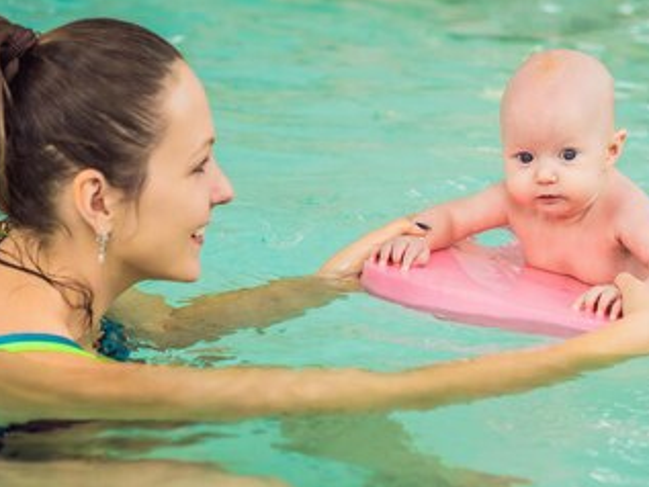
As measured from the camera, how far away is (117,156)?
2.74 m

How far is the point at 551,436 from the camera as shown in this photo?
300 centimetres

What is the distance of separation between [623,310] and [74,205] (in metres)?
1.40

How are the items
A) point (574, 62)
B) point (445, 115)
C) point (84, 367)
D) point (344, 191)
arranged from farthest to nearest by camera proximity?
point (445, 115) > point (344, 191) > point (574, 62) > point (84, 367)

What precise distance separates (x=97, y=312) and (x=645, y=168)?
10.3 feet

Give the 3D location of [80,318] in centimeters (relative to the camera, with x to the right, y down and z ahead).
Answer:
(-50, 15, 288)

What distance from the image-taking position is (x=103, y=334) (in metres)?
3.19

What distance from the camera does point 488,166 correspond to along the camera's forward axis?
5.48 metres

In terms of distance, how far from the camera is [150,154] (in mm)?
2773

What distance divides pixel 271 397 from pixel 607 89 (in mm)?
1604

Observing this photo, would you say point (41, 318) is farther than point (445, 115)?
No

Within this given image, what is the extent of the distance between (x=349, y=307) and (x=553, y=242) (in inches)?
25.7

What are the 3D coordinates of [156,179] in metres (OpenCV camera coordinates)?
(-0.33, -0.13, 2.80)

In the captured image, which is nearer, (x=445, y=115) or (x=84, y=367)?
(x=84, y=367)

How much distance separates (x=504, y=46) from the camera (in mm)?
7740

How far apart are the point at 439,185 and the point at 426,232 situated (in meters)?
1.14

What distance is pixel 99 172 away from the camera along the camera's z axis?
2.74 m

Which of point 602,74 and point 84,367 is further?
point 602,74

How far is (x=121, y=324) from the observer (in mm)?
3375

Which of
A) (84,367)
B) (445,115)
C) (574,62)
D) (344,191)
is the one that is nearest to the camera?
(84,367)

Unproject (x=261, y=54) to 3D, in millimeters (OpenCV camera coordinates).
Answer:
(-325, -972, 7304)

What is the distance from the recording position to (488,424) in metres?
3.05

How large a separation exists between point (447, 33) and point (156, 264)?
17.4ft
